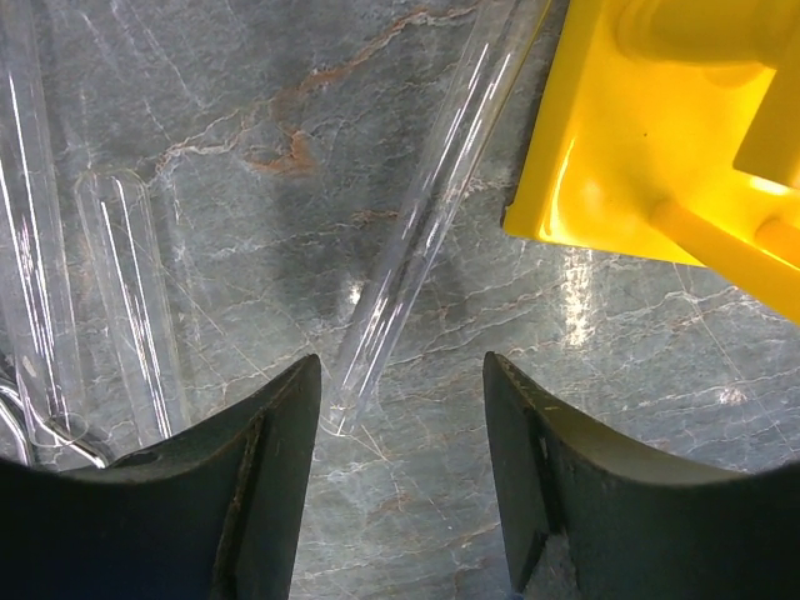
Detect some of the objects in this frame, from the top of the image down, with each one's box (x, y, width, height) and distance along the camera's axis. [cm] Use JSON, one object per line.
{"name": "clear test tube", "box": [321, 0, 229, 435], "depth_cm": 12.5}
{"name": "clear test tube", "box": [0, 0, 86, 448], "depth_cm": 16.1}
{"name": "clear test tube", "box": [76, 170, 112, 276], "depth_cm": 14.6}
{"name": "metal tongs", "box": [0, 376, 110, 93], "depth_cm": 18.3}

